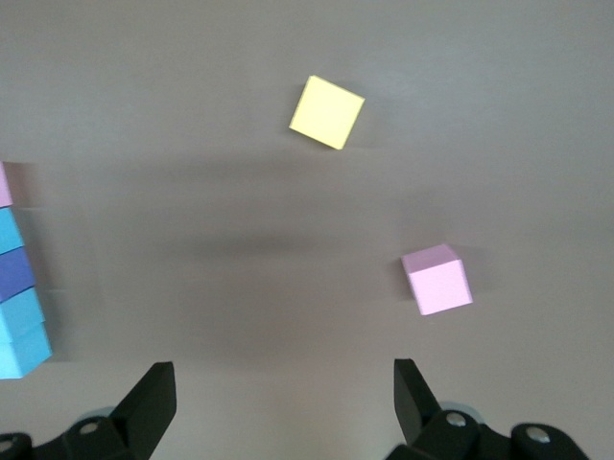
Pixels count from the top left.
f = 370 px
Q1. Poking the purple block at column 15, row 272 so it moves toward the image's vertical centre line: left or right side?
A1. Left

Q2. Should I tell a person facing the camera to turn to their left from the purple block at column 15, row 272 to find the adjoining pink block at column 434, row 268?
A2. Yes

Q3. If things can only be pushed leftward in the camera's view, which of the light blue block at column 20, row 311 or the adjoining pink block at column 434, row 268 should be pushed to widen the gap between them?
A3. The light blue block

